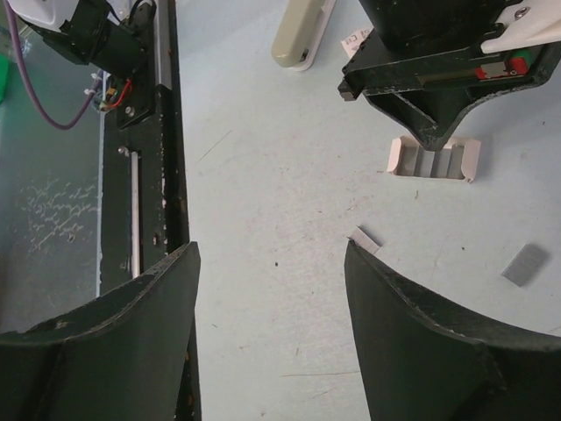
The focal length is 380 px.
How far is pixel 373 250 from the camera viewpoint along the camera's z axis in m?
0.308

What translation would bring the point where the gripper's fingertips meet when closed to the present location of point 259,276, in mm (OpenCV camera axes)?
(-16, 46, 211)

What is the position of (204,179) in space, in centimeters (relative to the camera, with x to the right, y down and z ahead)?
(-8.6, -3.5, 42.7)

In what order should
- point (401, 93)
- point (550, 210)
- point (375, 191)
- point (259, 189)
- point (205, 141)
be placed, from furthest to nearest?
point (205, 141) > point (259, 189) > point (375, 191) > point (550, 210) > point (401, 93)

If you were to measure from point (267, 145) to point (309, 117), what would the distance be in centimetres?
5.2

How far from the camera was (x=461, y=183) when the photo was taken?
0.937ft

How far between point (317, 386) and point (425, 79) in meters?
0.244

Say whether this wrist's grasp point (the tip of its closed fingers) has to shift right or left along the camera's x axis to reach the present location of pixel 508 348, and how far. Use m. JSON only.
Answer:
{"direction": "right", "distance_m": 0.033}

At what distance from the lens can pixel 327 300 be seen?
12.58 inches

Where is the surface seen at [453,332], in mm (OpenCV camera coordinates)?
(32, 23, 70)

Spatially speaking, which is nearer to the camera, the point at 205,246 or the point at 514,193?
the point at 514,193

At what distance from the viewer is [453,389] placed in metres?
0.062

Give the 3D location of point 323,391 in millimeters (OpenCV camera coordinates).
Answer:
(34, 146, 304)

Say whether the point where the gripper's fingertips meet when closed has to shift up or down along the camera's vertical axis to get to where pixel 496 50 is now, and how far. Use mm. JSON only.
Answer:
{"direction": "up", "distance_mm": 79}

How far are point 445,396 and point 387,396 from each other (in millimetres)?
36

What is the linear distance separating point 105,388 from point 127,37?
54.5cm

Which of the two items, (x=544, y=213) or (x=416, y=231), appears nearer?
(x=544, y=213)

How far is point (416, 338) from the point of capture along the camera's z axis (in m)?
0.077

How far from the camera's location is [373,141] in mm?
330

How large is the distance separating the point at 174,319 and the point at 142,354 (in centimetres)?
2.7

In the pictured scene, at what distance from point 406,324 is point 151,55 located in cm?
54.6

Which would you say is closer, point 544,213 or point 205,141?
point 544,213

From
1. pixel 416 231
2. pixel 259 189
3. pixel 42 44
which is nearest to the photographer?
pixel 416 231

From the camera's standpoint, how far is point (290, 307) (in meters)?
0.336

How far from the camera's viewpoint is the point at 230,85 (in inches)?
17.38

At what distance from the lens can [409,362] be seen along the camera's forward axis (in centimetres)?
8.1

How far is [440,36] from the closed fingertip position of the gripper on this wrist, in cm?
12.2
